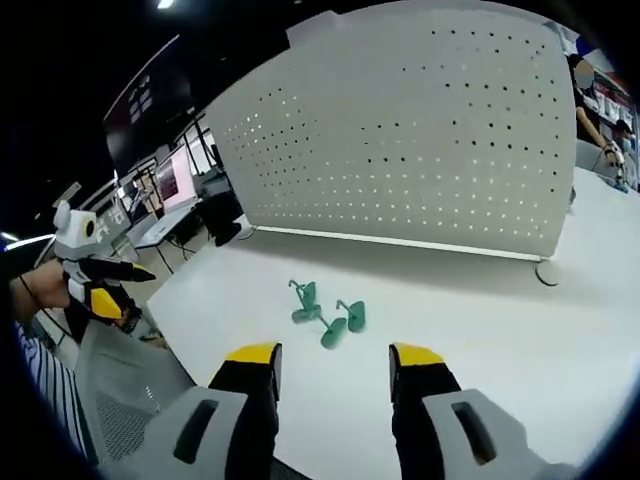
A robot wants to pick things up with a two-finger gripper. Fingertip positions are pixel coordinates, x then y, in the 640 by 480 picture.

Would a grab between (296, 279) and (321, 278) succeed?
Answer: No

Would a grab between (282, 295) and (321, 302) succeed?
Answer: Yes

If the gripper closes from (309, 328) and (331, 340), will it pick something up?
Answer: No

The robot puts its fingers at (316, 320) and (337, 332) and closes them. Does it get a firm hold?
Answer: Yes

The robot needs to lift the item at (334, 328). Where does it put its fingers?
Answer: [[313, 319], [342, 333]]

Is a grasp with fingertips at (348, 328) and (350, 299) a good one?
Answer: Yes

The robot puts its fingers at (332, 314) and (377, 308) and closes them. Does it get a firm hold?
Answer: Yes

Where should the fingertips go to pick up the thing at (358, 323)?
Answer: [[336, 303], [378, 323]]

